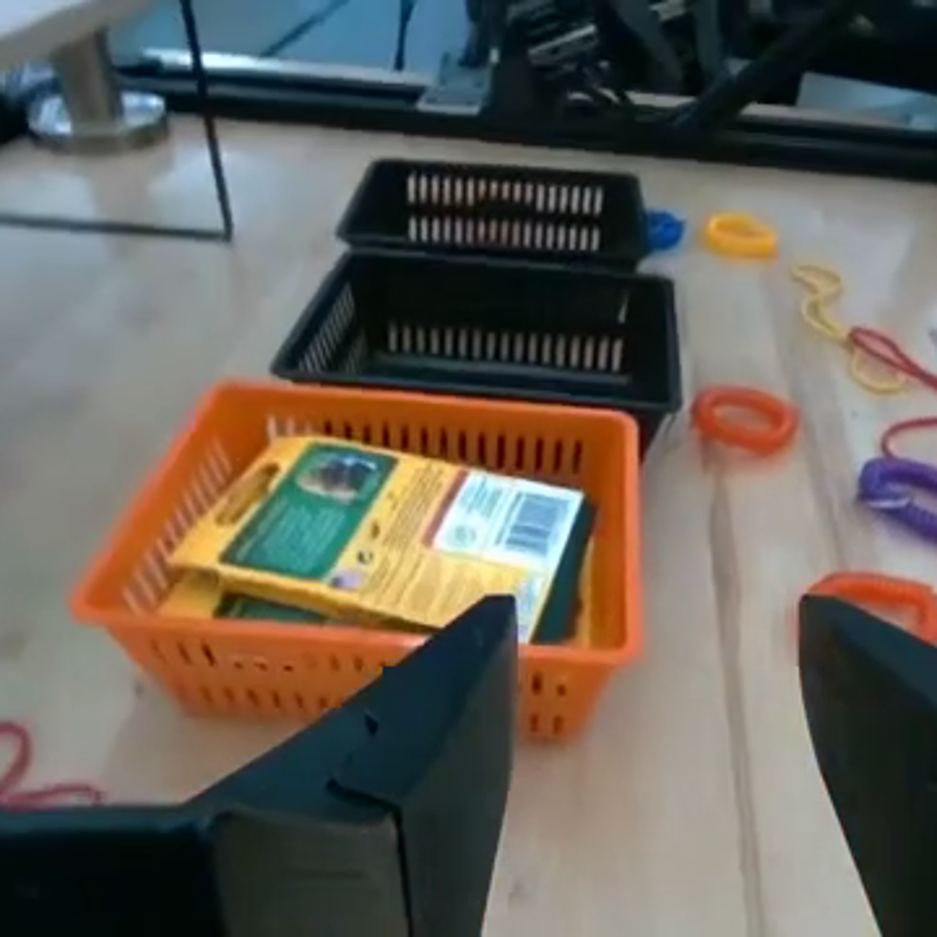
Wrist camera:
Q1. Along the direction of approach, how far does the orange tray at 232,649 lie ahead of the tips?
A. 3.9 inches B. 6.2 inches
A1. A. 3.9 inches

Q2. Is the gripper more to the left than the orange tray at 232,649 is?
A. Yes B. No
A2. B. No

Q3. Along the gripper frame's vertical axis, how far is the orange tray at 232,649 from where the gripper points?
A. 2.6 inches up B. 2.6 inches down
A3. B. 2.6 inches down

